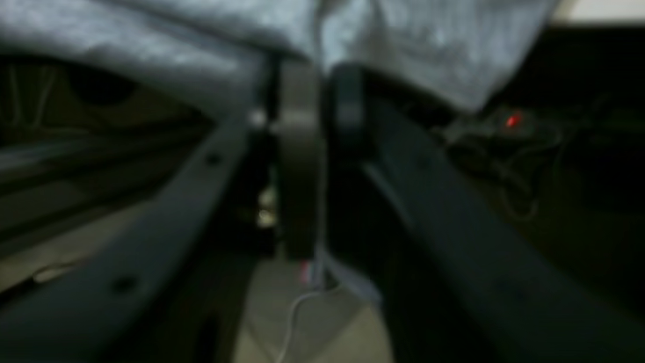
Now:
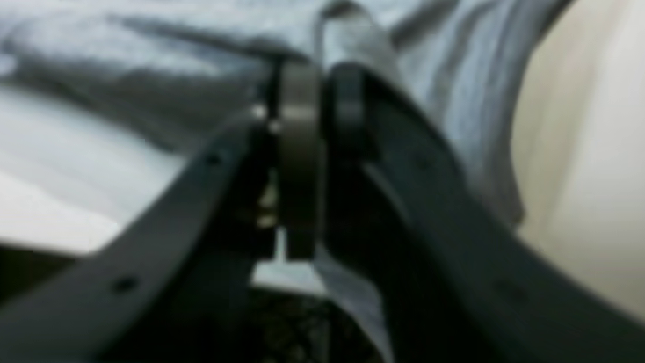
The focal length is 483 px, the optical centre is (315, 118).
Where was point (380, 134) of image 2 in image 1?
on the gripper
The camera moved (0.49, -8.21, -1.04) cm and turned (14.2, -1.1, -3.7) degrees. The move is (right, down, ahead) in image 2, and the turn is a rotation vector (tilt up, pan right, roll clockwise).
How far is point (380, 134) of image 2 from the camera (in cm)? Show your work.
In image 1: it moves with the camera, so can't triangulate
Estimated depth: about 9.1 cm
